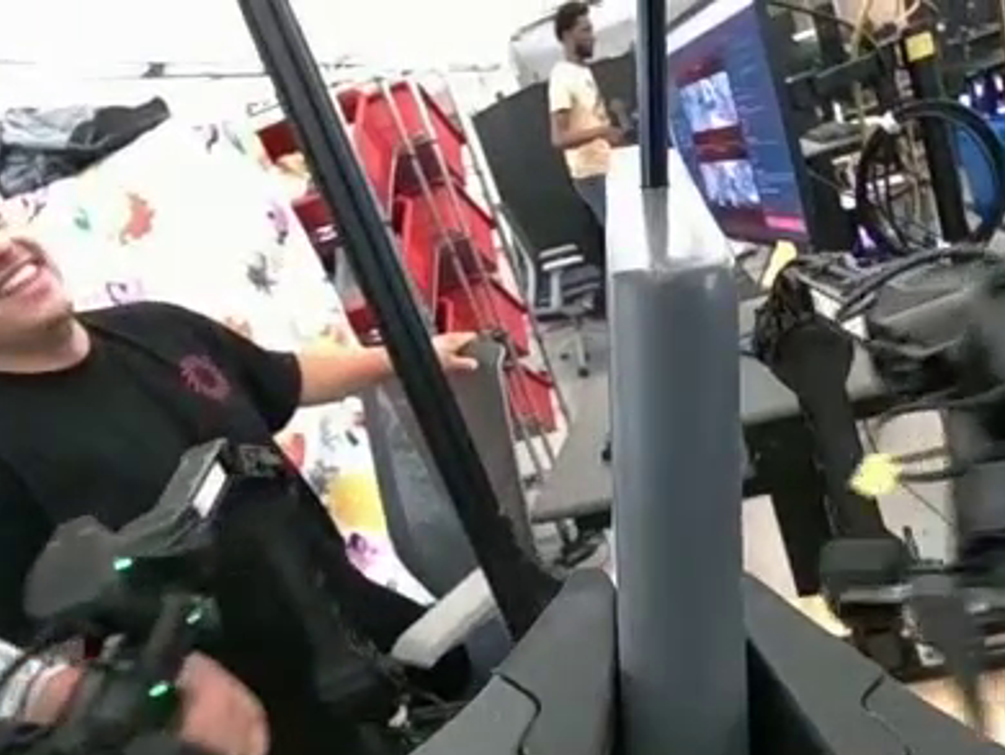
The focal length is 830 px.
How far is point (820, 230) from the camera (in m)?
1.073
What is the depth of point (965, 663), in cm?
42.5
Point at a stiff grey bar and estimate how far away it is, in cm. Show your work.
Position in the image: (676, 349)
Edges: (616, 540), (740, 536)
Size in the image = sqrt((740 - 616)^2 + (540 - 536)^2) = 124 px
Real size: about 1.2 cm
Distance = focal length * real size / size in the image = 830 * 1.2 / 124 = 8.0 cm
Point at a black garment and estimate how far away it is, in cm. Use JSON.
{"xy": [45, 449], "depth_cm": 78.9}
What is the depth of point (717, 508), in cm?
7.7
